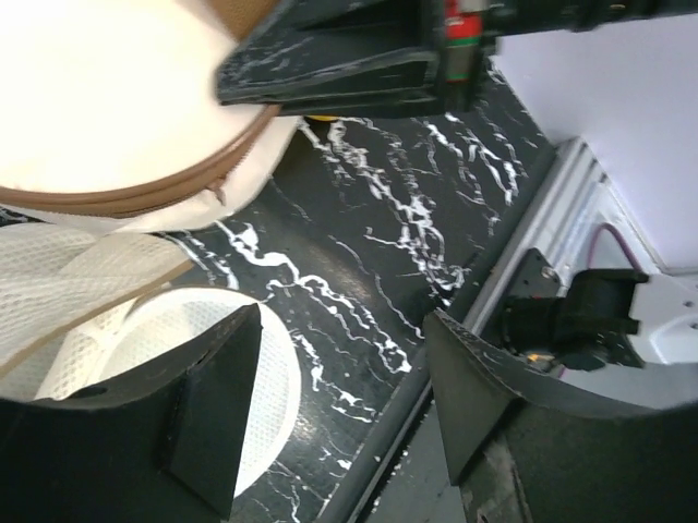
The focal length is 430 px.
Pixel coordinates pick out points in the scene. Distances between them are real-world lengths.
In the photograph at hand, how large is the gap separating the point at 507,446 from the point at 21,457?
0.232 feet

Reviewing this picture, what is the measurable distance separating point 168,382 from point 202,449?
0.020m

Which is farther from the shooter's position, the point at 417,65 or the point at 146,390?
the point at 417,65

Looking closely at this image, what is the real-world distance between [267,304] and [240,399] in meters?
0.235

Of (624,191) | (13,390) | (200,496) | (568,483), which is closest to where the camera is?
(568,483)

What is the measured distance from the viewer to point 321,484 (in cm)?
36.0

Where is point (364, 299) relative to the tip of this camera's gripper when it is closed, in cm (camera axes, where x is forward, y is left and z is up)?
(25.4, -1.5, -1.2)

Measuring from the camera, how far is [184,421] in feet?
0.269

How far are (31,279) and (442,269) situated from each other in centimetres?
35.6

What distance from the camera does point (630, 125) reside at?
56.6 centimetres

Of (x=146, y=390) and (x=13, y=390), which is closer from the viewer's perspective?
(x=146, y=390)

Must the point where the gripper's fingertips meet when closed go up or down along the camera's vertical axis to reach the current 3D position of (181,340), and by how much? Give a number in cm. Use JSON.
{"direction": "down", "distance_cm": 3.4}

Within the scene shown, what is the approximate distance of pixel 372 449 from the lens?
1.283 ft

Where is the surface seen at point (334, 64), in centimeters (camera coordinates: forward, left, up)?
(14.9, 0.6, 7.1)

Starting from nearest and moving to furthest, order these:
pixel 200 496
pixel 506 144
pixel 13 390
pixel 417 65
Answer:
pixel 200 496, pixel 417 65, pixel 13 390, pixel 506 144

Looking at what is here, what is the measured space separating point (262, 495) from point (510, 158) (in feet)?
1.521

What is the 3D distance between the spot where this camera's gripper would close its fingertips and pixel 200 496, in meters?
0.073

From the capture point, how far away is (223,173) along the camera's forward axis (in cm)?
16.4

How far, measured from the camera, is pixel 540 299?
0.452 m

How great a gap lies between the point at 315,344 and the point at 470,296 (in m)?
0.195

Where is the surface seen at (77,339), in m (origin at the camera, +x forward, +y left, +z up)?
(0.251, 0.162, -0.044)

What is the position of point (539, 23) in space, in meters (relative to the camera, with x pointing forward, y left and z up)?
(0.150, -0.067, 0.086)

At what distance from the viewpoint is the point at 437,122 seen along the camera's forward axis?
1.565 ft

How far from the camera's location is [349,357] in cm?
38.8

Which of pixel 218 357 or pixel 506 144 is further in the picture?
pixel 506 144

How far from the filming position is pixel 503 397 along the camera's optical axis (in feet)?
0.253

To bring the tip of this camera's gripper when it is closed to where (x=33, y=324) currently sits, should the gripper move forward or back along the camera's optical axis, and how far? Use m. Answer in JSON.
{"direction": "forward", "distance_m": 0.040}
